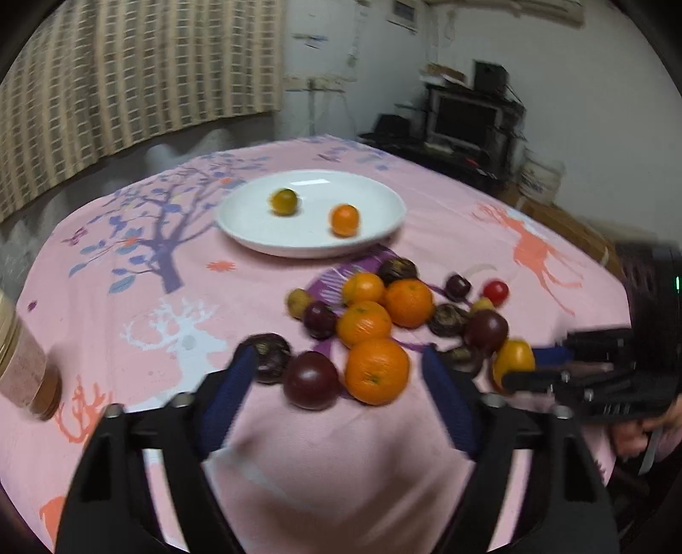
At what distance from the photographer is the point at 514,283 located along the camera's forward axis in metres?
0.269

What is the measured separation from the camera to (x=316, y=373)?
0.506 feet

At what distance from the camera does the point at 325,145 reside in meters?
0.697

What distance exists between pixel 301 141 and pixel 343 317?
2.314 ft

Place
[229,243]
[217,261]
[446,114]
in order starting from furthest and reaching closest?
[446,114], [229,243], [217,261]

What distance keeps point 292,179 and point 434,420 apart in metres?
0.414

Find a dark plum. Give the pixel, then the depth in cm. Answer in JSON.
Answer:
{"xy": [312, 379], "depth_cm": 15.2}

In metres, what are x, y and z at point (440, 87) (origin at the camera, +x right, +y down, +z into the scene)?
(0.627, -1.179, 1.184)

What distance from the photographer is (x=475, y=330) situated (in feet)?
0.604

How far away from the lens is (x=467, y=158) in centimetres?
103.6

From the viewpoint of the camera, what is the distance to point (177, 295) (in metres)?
0.237

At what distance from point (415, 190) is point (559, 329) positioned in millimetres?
342

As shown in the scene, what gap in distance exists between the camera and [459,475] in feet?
0.398

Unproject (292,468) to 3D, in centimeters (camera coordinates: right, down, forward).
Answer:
(-2.8, 11.6, 13.0)

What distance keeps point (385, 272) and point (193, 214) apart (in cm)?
32.5

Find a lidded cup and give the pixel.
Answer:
(21, 375)

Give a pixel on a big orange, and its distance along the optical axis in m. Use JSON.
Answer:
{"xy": [377, 371], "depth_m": 0.152}

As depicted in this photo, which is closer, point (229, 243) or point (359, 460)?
point (359, 460)

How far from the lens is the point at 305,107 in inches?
43.13

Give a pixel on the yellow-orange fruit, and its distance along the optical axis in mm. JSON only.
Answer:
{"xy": [514, 357], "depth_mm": 155}
